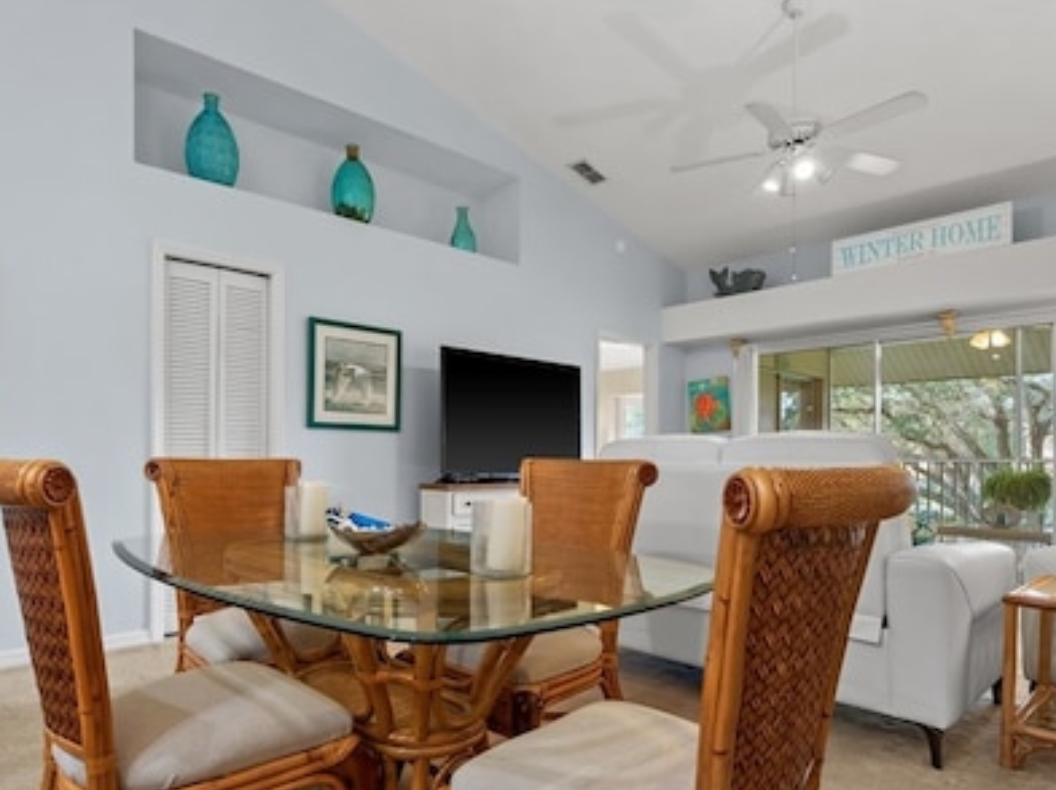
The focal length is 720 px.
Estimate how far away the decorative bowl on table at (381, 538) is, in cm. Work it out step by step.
Edge pixels: (328, 522), (421, 531)
Physical size ≈ 21.7 cm
Size in the image = sqrt((421 - 328)^2 + (531 - 522)^2) = 93 px
Depth = focal length * physical size / size in the image = 720 * 21.7 / 93 = 168.0 cm
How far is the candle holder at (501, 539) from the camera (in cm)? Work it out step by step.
Edge pixels: (501, 491), (501, 577)
Physical size ≈ 17.5 cm
Size in the image = 577 - 491 = 86 px
Depth = focal length * physical size / size in the image = 720 * 17.5 / 86 = 146.5 cm
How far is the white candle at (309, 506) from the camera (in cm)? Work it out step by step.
Edge pixels: (306, 480), (306, 540)
Physical size ≈ 16.2 cm
Size in the image = 540 - 480 = 60 px
Depth = focal length * physical size / size in the image = 720 * 16.2 / 60 = 194.4 cm
